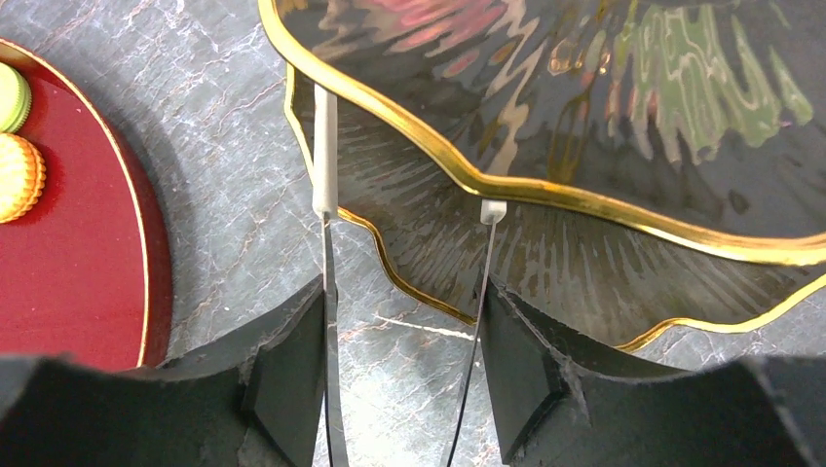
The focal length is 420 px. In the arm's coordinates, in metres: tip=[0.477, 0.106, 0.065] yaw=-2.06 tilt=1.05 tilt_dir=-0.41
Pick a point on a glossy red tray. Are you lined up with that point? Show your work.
Glossy red tray: at (84, 248)
Spot straight below the gripper: (411, 283)
Error right in the image ≈ -0.181 m
Error up in the image ≈ 0.021 m
Image right, in the arm's axes = (cos(yaw), sin(yaw)) = (cos(-2.06), sin(-2.06)) = (-0.470, -0.883)
Image up, in the arm's axes = (-sin(yaw), cos(yaw)) = (0.883, -0.470)
Move = error right × image right + error up × image up = -0.181 × (-0.470, -0.883) + 0.021 × (0.883, -0.470) = (0.104, 0.150) m
New position = tip + move = (0.477, 0.106) + (0.104, 0.150) = (0.581, 0.256) m
Distance to move = √(0.104² + 0.150²) = 0.183 m
Lined up (within 0.02 m)? 0.183 ≥ 0.02, so no
